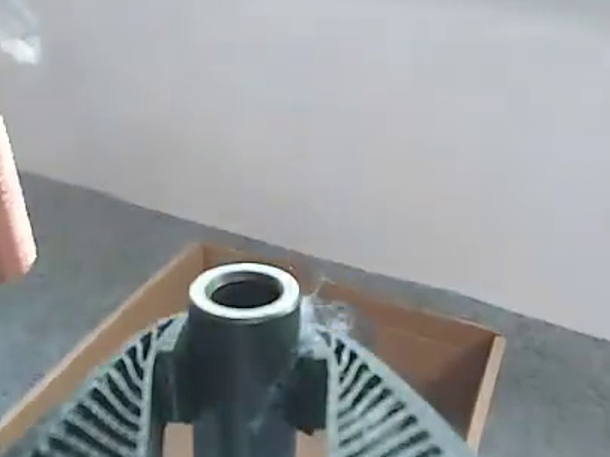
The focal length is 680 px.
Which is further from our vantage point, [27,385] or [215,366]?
[27,385]

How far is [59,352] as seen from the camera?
432mm

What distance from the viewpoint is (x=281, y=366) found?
0.106 meters

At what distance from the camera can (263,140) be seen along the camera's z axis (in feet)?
1.628

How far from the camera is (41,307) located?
0.469 meters

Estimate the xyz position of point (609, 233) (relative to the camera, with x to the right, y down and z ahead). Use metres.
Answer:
(0.186, 0.003, 0.410)

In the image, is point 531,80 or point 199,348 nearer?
point 199,348

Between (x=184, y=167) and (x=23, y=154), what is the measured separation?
0.178 m

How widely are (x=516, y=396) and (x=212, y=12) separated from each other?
320mm

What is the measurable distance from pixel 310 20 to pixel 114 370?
1.190ft

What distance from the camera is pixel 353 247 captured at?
506mm

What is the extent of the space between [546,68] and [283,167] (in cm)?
20.1

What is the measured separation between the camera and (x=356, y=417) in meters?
0.095

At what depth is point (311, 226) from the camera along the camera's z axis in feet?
1.686

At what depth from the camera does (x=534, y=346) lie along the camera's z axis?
0.456 metres

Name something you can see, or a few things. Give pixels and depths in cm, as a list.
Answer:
- black sleeve (244, 366): 10.4 cm
- white wall (436, 119): 42.5 cm

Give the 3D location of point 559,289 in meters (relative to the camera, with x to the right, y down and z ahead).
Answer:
(0.168, 0.040, 0.445)

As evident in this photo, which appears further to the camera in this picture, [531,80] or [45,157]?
[45,157]
